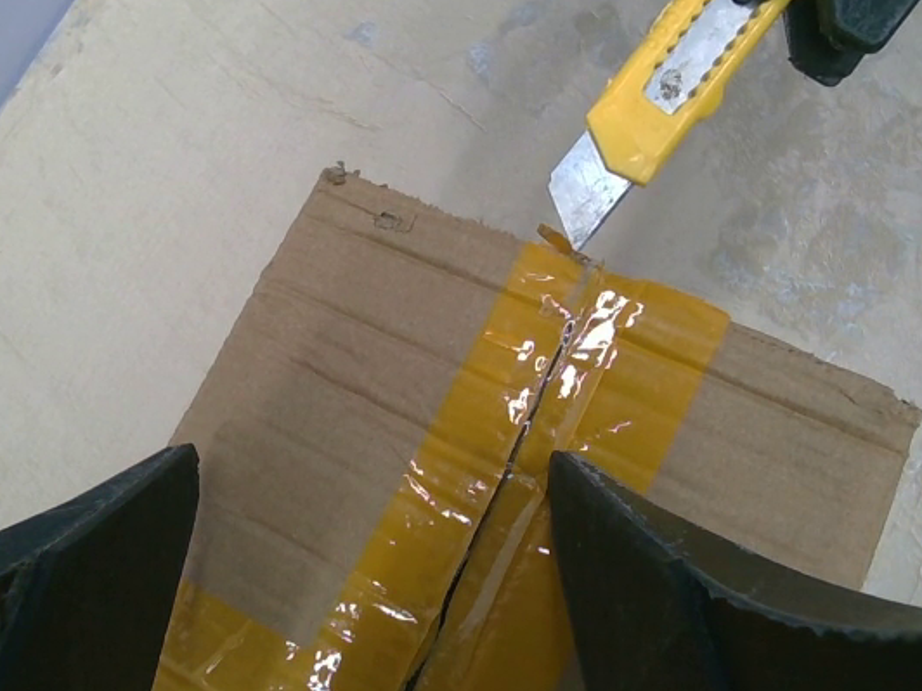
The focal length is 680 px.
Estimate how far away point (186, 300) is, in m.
0.364
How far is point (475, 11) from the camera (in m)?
0.384
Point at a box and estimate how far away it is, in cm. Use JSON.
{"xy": [368, 615], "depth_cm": 14.7}
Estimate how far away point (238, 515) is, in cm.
15.6
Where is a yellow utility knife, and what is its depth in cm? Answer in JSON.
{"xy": [671, 83], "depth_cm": 16.5}
